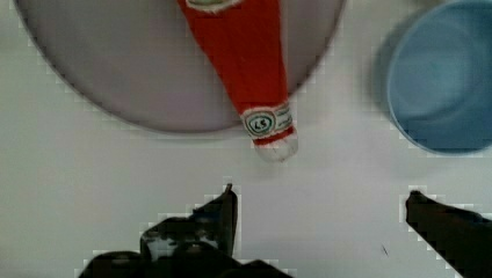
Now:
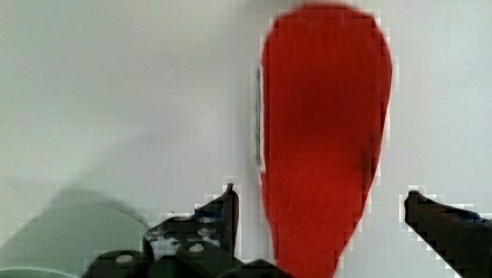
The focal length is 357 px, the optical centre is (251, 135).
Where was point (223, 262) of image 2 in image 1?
on the gripper
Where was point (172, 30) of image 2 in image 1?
out of view
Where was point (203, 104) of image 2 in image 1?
out of view
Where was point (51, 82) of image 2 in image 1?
out of view
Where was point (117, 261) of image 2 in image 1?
on the gripper
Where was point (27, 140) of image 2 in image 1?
out of view
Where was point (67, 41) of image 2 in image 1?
out of view
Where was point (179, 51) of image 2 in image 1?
out of view
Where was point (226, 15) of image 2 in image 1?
out of view
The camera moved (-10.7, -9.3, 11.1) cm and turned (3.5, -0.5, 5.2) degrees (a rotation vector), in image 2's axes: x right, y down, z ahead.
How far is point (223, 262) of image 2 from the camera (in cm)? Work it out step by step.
Match in image 1: it moves with the camera, so can't triangulate
Estimated depth: about 9.3 cm
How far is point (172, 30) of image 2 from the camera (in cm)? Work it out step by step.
Match in image 1: out of view, so can't triangulate
Estimated depth: about 22.2 cm
